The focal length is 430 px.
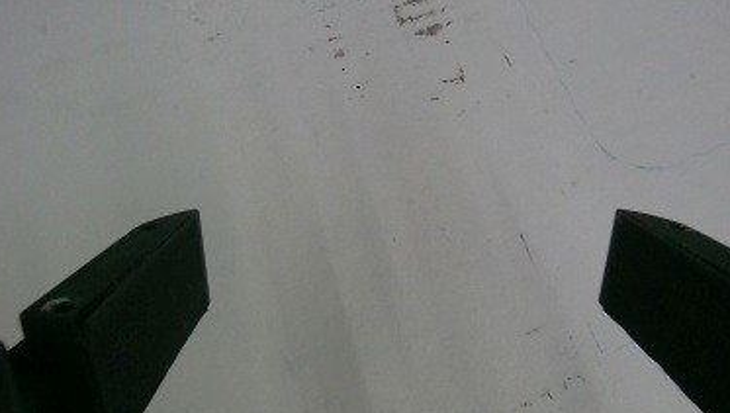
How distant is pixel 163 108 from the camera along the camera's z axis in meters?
0.21

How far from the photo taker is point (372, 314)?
0.19 meters

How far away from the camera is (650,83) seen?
0.801 feet

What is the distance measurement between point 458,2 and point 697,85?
14.8 centimetres

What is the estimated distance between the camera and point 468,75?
23.4cm

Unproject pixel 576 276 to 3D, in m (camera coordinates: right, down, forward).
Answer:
(0.103, 0.034, 0.207)

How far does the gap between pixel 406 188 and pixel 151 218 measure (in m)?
0.12

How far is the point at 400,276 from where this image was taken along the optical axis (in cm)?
19.9

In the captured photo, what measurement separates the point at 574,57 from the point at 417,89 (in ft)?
0.32

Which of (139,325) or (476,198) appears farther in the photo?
(476,198)

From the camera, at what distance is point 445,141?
0.22 m

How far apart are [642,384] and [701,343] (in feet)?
0.50

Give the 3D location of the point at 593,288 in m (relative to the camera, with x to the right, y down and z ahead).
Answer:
(0.111, 0.040, 0.206)

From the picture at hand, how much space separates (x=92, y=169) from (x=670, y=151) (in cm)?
29.9

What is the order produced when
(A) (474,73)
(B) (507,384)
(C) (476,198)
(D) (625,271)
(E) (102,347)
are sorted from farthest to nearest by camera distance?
(A) (474,73) > (C) (476,198) > (B) (507,384) > (D) (625,271) > (E) (102,347)

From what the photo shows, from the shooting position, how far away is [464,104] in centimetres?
22.8

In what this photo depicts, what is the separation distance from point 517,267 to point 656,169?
0.10 m

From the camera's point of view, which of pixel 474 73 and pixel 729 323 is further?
pixel 474 73

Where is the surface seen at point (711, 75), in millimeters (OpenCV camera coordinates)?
(206, -78, 250)

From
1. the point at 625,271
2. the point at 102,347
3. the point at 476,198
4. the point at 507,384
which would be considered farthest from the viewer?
the point at 476,198

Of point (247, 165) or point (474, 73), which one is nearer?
point (247, 165)

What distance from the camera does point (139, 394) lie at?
7.0 cm

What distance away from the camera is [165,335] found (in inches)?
3.04
